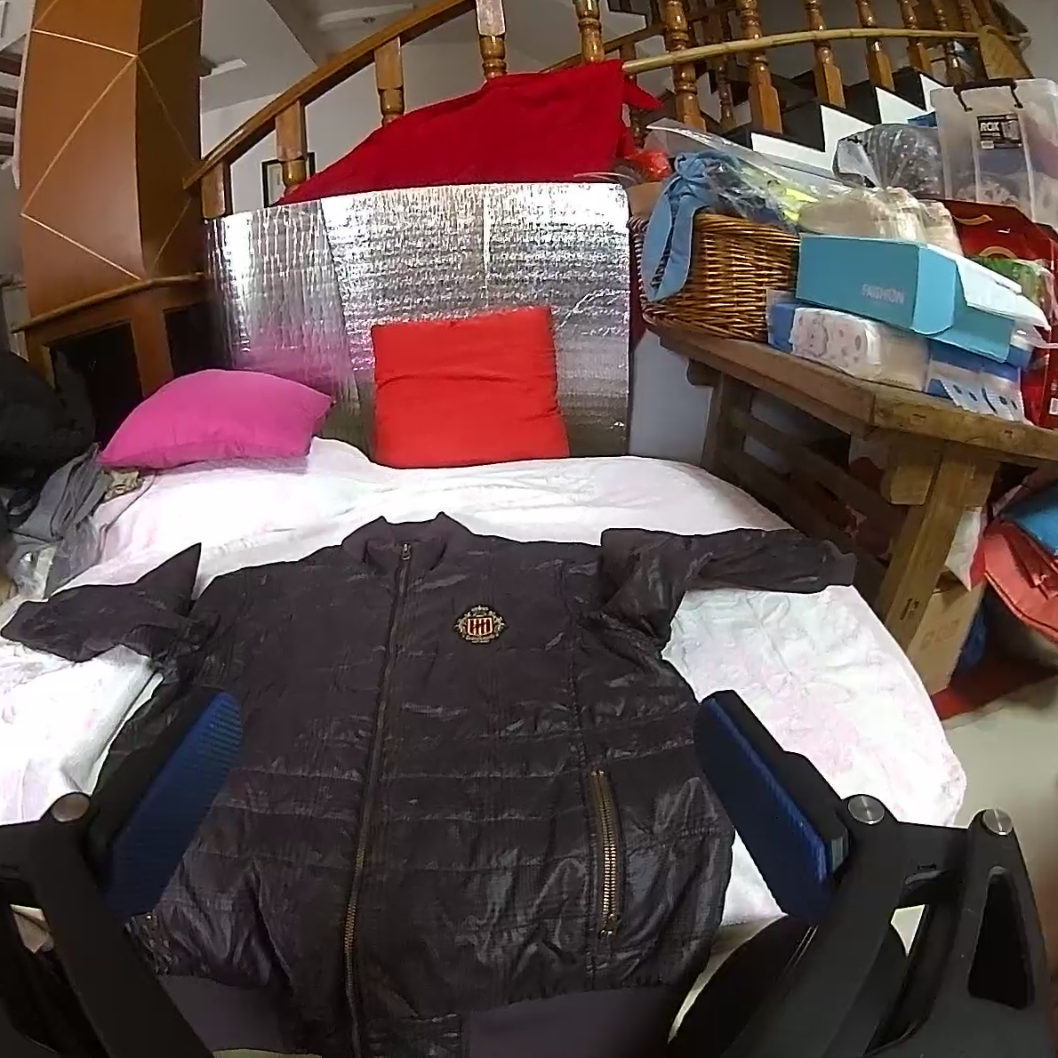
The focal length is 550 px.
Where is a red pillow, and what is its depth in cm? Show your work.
Location: (460, 389)
Edge pixels: (375, 396), (556, 381)
Apparent size = √((556 − 375)² + (396 − 381)²) = 182 px
True size ≈ 39.2 cm
Distance = focal length × true size ÷ apparent size = 550 × 39.2 ÷ 182 = 118.5 cm
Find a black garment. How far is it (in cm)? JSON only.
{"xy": [464, 814], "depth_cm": 34.5}
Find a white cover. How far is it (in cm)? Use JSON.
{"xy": [15, 726], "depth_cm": 42.1}
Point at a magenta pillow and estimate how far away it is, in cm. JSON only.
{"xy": [212, 413], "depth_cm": 84.4}
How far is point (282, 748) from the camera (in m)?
0.401
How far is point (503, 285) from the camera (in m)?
1.162
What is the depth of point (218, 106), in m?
3.162
